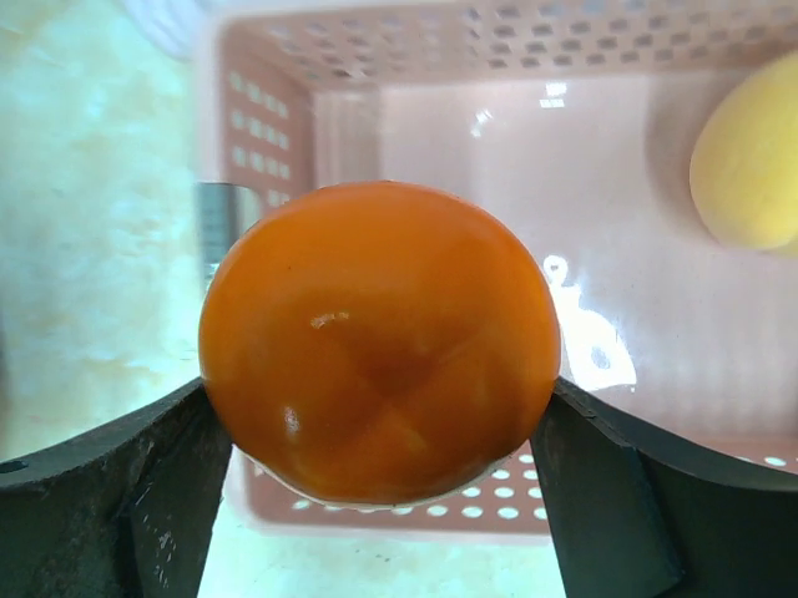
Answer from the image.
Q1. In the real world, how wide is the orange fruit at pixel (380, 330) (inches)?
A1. 3.0 inches

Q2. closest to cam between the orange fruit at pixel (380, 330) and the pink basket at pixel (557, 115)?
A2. The orange fruit

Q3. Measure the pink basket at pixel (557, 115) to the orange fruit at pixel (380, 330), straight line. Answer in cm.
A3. 20.4 centimetres

